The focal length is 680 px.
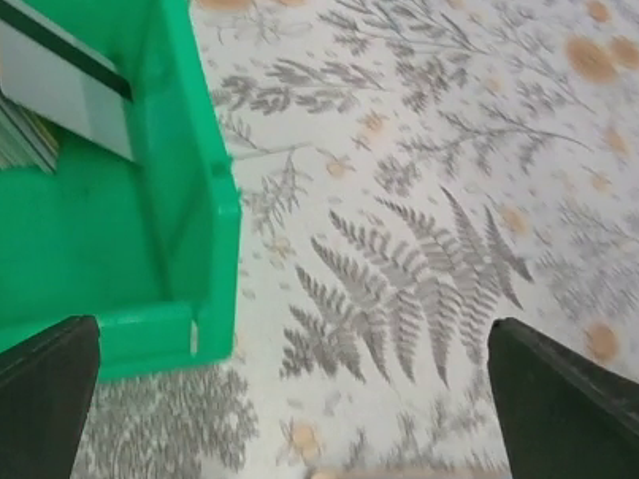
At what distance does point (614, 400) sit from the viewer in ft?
0.32

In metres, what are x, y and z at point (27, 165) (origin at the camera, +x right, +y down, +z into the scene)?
(-0.129, -0.032, 0.297)

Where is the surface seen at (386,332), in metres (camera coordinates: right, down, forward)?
(0.032, 0.045, 0.330)

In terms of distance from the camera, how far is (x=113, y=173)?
0.31m

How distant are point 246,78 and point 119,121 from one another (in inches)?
3.37

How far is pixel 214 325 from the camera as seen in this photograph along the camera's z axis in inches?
10.12

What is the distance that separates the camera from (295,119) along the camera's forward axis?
365 millimetres

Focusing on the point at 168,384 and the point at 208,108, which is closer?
the point at 208,108

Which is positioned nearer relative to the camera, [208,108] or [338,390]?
[208,108]

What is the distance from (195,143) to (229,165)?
0.01 metres

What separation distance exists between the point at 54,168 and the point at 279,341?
0.13m

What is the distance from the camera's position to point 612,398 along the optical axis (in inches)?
3.90

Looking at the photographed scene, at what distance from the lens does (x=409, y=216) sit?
36.5 cm

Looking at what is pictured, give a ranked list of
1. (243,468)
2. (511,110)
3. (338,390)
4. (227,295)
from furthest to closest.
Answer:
(511,110) → (338,390) → (243,468) → (227,295)

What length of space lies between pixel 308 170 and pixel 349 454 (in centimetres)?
14.3

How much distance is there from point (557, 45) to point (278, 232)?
0.874 feet

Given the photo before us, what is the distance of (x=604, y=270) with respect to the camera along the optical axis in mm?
398

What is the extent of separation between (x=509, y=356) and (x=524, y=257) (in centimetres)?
25.5

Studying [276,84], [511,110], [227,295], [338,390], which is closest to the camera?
[227,295]

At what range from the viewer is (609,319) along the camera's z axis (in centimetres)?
38.4

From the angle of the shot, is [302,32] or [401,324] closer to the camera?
[401,324]

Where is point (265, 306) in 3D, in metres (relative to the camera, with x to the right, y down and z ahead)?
(-0.025, 0.031, 0.313)

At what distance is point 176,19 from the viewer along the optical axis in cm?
26.5
